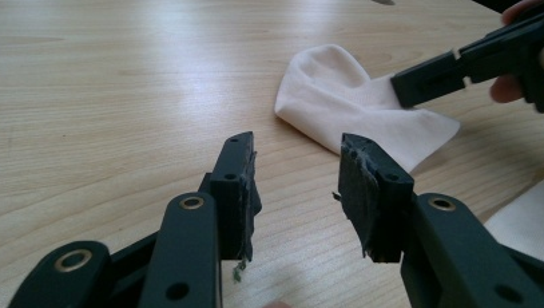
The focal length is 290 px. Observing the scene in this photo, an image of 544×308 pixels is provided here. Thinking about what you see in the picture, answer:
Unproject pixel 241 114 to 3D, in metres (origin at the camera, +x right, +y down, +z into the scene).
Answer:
(-0.020, -0.026, 0.191)

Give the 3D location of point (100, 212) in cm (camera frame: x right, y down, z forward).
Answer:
(-7.6, 2.6, 12.7)

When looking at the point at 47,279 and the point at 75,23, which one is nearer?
the point at 47,279

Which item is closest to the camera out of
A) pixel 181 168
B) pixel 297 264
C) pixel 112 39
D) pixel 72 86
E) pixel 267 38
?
pixel 297 264

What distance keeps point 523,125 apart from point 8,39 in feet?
1.352

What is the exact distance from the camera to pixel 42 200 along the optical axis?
126mm

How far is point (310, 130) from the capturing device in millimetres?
184

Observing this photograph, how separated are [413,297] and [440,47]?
36.8 centimetres

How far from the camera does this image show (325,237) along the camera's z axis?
0.456 feet

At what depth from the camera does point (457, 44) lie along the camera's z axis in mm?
371

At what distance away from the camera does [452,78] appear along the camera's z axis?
18.3 cm

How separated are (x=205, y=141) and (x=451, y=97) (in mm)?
228

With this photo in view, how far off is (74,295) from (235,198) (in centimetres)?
3.8

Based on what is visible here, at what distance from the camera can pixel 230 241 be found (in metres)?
0.080

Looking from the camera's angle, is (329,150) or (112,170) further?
(329,150)

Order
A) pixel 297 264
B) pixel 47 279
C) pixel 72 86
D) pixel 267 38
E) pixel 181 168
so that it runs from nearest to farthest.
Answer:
pixel 47 279, pixel 297 264, pixel 181 168, pixel 72 86, pixel 267 38

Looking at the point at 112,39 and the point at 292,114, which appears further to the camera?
the point at 112,39

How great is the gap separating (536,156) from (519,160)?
0.85 inches

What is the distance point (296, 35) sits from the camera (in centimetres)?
29.6

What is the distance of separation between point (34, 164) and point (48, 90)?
6.1cm

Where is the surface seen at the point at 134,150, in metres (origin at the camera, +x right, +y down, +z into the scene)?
(-0.074, -0.002, 0.154)

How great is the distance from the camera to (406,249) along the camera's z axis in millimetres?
76

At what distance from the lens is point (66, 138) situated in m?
0.151
